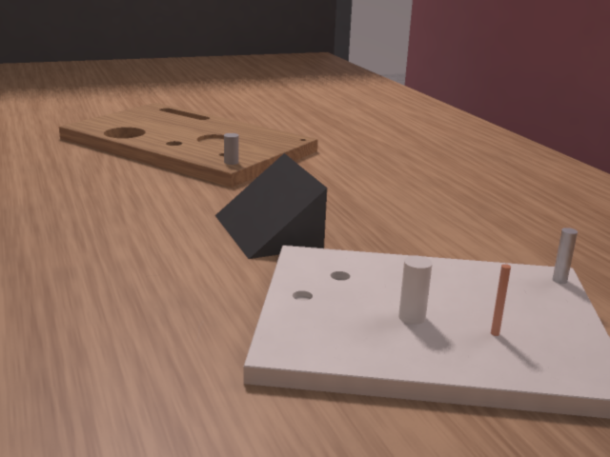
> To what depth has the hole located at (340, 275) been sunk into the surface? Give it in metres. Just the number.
0.005
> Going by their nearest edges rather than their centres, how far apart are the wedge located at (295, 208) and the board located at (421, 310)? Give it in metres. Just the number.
0.007
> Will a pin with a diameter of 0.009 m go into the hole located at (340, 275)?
yep
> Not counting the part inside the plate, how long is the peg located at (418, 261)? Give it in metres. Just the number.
0.034
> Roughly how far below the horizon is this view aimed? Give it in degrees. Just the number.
23
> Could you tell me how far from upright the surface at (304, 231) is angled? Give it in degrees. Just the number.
0
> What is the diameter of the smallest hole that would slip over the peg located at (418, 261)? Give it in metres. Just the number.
0.015
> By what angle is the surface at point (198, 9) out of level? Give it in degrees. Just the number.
90
